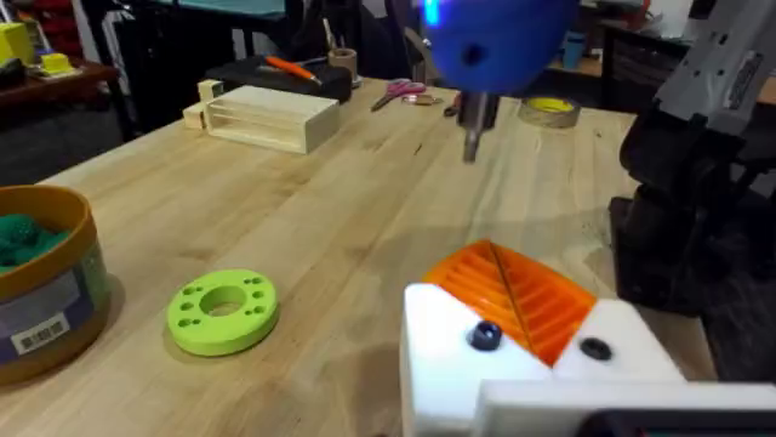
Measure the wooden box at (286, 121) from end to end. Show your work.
Actual span ≈ 21.1 cm
Edges: (206, 108), (336, 129)
Apparent span = √((336 - 206)² + (129 - 108)²) = 132 px
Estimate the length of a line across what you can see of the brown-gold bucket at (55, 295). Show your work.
Actual span ≈ 14.5 cm
Edges: (54, 187), (54, 365)
Apparent span = 365 - 187 = 178 px
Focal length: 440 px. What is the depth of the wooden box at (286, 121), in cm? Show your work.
Distance from the camera = focal length · actual span / apparent span = 440 · 21.1 / 132 = 70.3 cm
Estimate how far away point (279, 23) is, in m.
1.65
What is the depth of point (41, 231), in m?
0.37
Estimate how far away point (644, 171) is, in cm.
40.7
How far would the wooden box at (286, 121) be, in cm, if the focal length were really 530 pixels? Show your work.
Distance from the camera = focal length · actual span / apparent span = 530 · 21.1 / 132 = 84.7 cm
